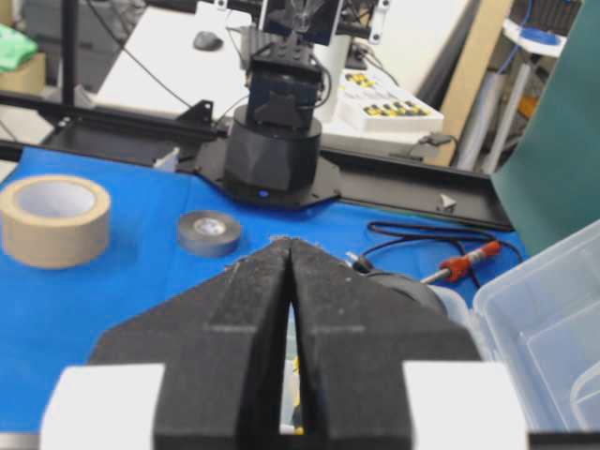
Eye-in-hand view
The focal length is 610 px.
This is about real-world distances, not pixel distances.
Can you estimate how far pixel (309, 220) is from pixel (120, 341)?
around 0.672 m
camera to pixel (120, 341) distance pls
around 0.086 m
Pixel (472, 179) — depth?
around 0.900 m
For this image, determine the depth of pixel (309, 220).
around 0.757 m
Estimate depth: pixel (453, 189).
around 0.887 m
